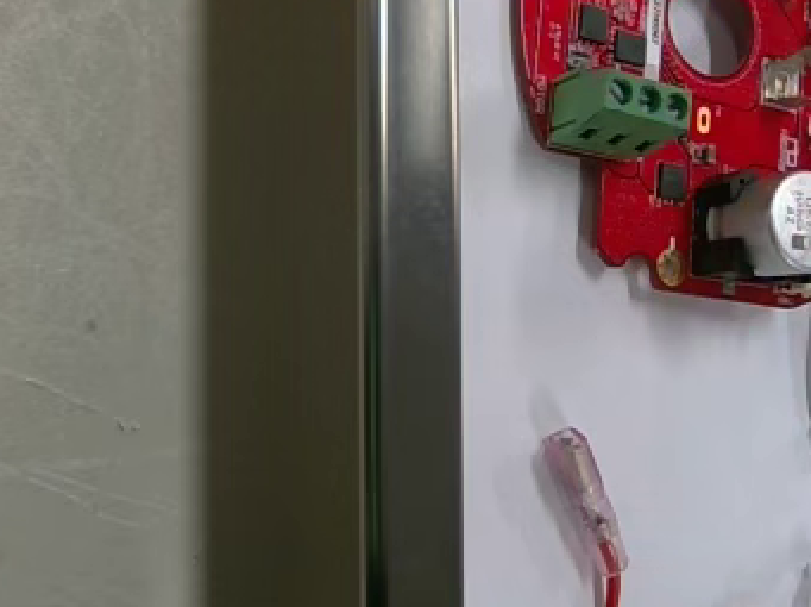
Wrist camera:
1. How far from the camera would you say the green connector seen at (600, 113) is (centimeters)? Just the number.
14
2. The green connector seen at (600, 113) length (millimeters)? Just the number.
22
